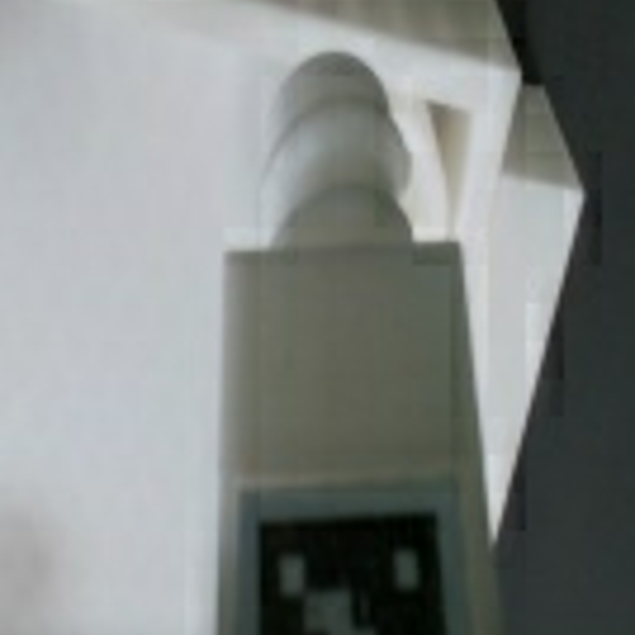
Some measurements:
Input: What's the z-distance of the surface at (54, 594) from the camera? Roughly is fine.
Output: 24 centimetres or so.
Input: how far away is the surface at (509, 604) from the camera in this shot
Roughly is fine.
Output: Close to 26 centimetres.
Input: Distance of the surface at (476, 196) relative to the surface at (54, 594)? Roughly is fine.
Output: Around 15 centimetres.
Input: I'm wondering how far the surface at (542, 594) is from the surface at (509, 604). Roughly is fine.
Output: 1 centimetre or so.
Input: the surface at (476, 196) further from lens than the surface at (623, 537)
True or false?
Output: False.
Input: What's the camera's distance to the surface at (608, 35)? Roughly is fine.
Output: That's 19 centimetres.
